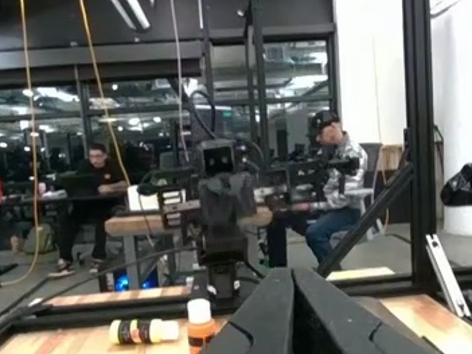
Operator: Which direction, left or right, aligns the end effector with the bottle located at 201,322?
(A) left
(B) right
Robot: (A) left
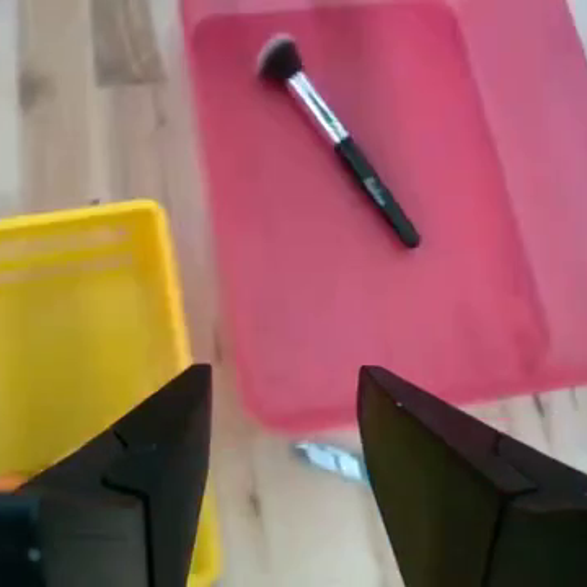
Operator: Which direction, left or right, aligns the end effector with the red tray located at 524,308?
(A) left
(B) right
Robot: (B) right
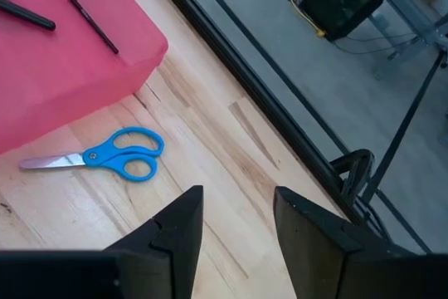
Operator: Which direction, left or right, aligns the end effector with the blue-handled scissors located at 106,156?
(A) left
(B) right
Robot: (A) left
